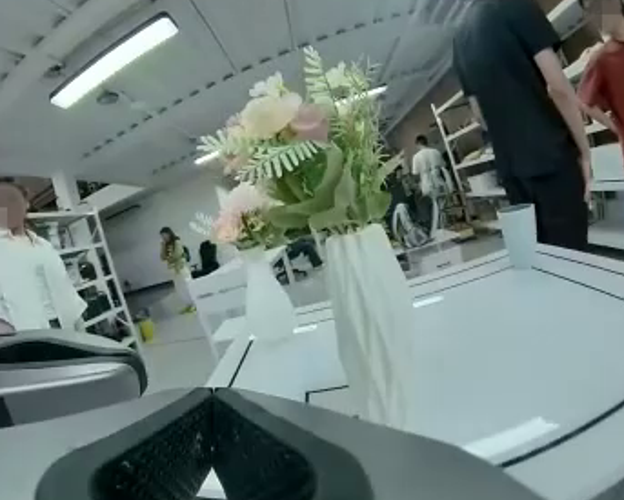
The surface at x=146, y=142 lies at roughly 143 in from the camera.
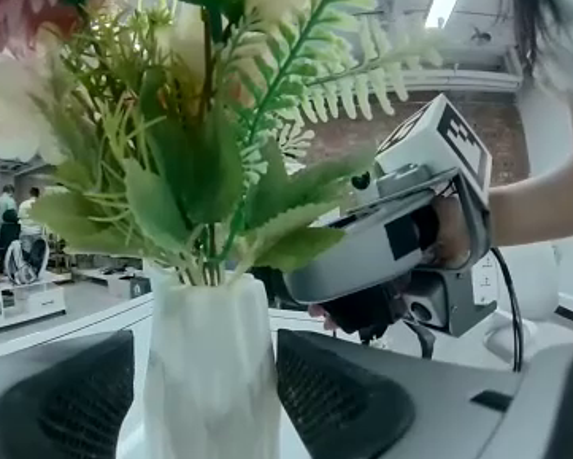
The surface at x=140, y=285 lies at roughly 98 in from the camera.
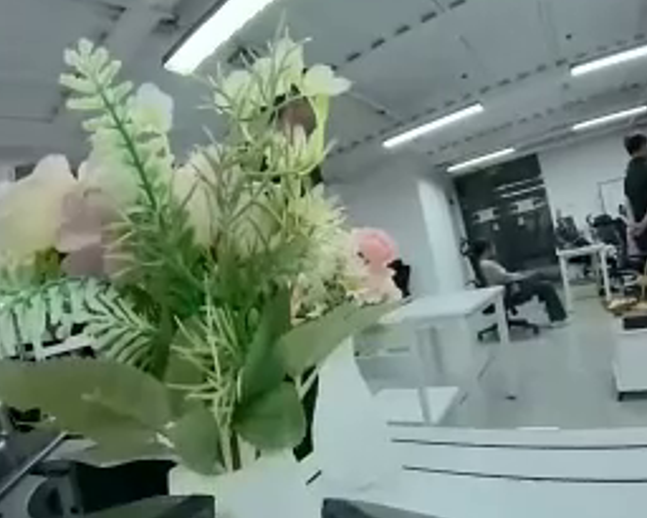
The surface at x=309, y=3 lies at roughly 98 in from the camera.
